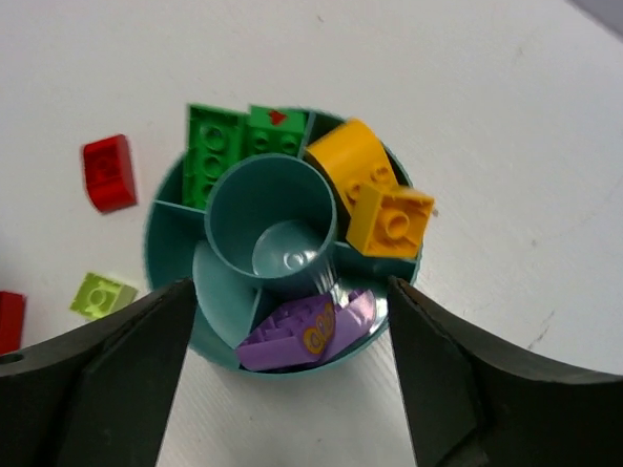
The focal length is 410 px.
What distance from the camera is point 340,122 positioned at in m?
0.232

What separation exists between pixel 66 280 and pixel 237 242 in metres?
0.173

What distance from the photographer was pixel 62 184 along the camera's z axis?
0.347 m

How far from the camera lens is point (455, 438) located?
0.083 m

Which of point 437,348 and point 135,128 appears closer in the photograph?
point 437,348

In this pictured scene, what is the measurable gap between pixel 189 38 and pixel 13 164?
7.63 inches

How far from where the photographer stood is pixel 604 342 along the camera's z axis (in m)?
0.270

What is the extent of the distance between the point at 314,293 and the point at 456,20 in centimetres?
28.1

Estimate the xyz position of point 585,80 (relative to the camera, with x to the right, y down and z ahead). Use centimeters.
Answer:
(21.9, -12.2, 32.9)

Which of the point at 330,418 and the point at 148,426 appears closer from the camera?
the point at 148,426

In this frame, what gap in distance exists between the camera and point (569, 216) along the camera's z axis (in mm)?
297

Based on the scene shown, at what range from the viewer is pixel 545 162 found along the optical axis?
31.1 cm

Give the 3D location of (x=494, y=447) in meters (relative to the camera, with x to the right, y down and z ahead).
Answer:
(0.030, 0.036, 0.067)

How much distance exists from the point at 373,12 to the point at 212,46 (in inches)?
5.83

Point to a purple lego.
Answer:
(297, 331)

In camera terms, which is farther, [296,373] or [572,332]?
[572,332]

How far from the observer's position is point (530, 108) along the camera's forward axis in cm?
32.6

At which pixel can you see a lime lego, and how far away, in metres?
(102, 296), 0.293 metres

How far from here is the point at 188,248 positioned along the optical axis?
0.868 feet
